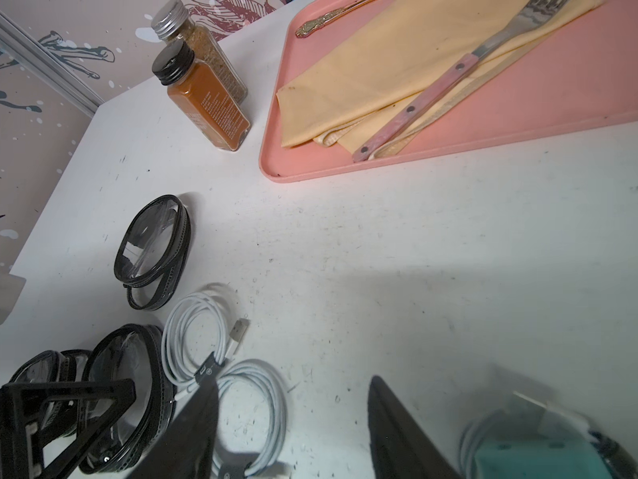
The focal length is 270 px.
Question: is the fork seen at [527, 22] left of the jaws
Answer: Nope.

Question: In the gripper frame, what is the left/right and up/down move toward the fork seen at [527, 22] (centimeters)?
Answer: The in-plane displacement from the gripper axis to the fork seen at [527, 22] amounts to 17.7 centimeters right and 13.3 centimeters up.

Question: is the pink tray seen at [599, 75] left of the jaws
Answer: Nope.

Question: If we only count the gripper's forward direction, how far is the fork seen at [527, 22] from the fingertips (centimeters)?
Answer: Around 18.9 centimeters forward.

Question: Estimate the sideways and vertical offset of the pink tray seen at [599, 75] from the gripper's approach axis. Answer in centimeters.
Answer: It's 19.9 centimeters right and 9.8 centimeters up in the gripper's frame.

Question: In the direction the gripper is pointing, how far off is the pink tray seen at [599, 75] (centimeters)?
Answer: Close to 14.0 centimeters.

